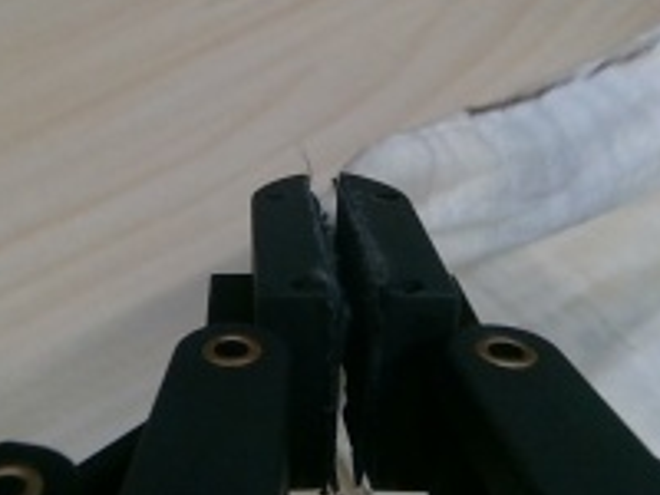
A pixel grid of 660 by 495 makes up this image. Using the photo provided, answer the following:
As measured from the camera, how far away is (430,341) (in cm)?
8.0

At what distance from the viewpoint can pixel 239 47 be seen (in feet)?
0.788

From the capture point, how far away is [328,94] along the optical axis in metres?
0.232

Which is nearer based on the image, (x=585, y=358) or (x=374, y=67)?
(x=585, y=358)

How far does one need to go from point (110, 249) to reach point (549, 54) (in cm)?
15.9

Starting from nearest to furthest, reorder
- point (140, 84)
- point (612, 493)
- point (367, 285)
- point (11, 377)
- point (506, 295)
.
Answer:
point (612, 493) → point (367, 285) → point (11, 377) → point (506, 295) → point (140, 84)

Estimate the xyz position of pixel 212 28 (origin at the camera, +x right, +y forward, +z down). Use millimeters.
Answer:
(-41, 244, -77)

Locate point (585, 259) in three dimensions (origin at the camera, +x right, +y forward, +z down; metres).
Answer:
(0.070, 0.206, 0.003)

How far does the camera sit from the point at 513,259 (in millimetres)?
204

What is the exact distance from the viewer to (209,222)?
20.3 centimetres

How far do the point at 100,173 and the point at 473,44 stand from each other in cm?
13.3

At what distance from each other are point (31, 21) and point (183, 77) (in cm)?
6.3

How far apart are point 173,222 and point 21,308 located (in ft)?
0.154

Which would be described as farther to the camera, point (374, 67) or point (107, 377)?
point (374, 67)

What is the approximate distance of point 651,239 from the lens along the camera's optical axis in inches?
8.28

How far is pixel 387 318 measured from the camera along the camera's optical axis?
8.0 cm

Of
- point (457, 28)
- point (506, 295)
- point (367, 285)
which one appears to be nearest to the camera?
point (367, 285)

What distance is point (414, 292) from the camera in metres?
0.082

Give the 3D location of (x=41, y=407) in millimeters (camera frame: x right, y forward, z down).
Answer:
(-71, 173, 39)

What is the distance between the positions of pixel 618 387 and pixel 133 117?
0.157 meters

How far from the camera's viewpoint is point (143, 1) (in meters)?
0.249

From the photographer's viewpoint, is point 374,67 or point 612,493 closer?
point 612,493

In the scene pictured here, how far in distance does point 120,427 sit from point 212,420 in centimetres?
11.9
